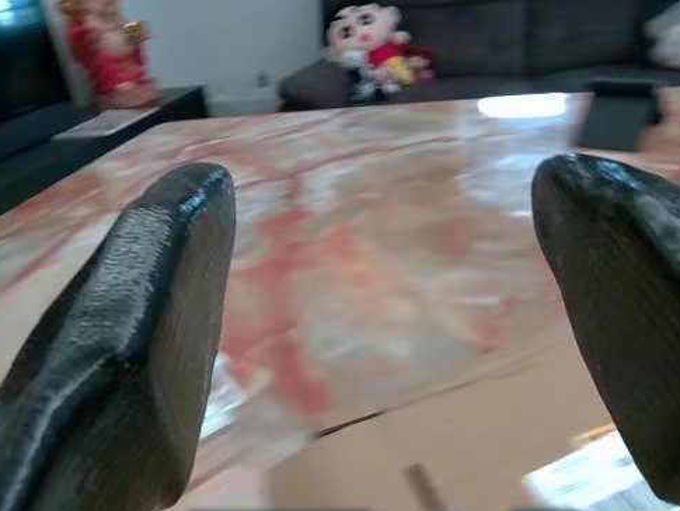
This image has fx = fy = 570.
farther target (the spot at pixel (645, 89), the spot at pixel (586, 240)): spot at pixel (645, 89)
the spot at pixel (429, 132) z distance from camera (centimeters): 72.9
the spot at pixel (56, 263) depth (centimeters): 52.2
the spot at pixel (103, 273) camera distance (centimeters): 6.2
